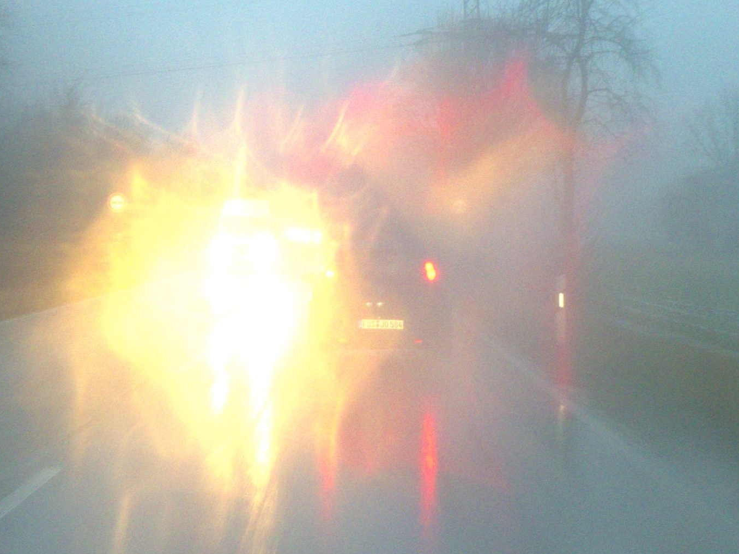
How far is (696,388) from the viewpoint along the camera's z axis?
1695 cm

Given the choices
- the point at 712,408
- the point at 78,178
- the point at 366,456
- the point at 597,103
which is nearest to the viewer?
the point at 712,408

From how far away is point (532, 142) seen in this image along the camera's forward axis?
57179 millimetres

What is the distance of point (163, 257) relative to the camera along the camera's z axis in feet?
189

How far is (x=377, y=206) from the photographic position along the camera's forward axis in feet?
188

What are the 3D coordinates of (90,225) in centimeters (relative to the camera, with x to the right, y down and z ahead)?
(-856, -156, 5725)

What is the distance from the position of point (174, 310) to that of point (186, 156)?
474 centimetres

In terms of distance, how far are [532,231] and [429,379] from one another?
37.1 meters

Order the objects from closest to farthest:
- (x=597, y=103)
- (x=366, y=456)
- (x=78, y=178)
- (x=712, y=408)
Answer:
(x=712, y=408) → (x=366, y=456) → (x=597, y=103) → (x=78, y=178)

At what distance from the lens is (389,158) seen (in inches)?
2250

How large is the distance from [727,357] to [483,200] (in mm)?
38474

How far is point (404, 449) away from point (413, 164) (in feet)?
122

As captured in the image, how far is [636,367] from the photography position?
61.9 feet

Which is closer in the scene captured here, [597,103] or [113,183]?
[597,103]

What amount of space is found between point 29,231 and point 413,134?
12.1m

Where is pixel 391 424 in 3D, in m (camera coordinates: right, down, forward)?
(0.24, 1.60, 20.34)

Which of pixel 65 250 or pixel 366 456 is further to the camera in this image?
pixel 65 250

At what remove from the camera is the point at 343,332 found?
66.8 feet

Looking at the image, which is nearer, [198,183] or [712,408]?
[712,408]

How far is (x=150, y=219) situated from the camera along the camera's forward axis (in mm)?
57496

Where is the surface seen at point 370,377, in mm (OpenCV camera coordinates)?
(9, 1084, 20333)

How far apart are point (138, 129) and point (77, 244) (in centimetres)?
395

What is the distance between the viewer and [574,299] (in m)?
24.5
